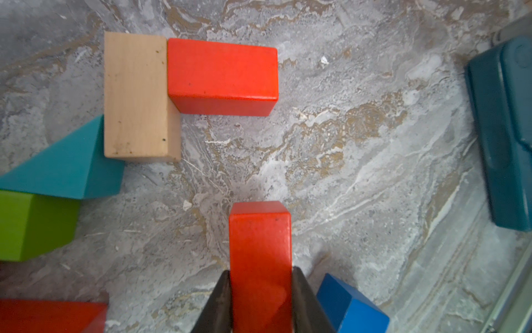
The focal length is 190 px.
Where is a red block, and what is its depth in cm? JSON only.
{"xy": [259, 221], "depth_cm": 8.2}
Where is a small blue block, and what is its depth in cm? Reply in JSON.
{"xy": [353, 313], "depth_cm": 10.8}
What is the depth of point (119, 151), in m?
0.091
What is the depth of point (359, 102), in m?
0.146
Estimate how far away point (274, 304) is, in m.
0.085
